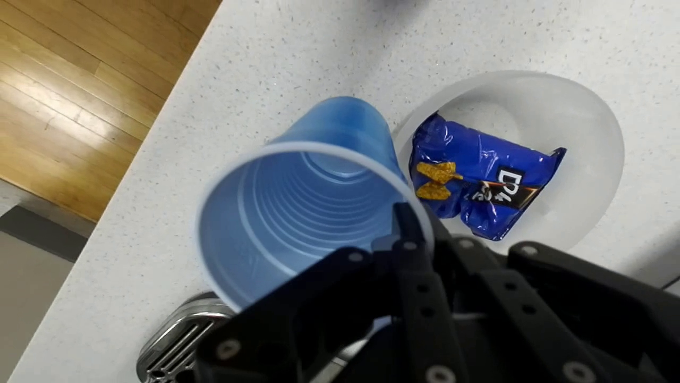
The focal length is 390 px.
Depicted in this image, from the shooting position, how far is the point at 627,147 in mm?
407

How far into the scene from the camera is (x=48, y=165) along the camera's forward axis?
54.39 inches

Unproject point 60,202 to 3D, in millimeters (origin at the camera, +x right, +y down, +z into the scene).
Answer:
(-1058, 43, 1462)

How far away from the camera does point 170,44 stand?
3.870 feet

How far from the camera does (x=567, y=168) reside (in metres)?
0.41

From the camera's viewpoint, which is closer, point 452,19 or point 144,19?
point 452,19

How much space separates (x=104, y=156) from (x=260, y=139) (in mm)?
1243

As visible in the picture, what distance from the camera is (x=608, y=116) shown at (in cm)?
36.7

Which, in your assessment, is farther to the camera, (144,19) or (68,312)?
(144,19)

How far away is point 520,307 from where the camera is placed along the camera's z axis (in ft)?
0.30

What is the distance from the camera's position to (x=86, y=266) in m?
0.46

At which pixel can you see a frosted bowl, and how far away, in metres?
(595, 164), 0.395 metres

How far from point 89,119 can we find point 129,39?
32.8 centimetres

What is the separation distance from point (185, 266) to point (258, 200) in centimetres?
32.1

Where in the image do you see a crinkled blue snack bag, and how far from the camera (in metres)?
[483,169], 0.357 metres

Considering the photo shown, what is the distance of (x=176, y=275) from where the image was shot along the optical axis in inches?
18.63

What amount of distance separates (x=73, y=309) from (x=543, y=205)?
1.899 feet

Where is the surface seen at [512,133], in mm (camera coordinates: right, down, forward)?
(171, -58, 392)

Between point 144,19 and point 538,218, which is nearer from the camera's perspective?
point 538,218

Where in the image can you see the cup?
(342, 119)
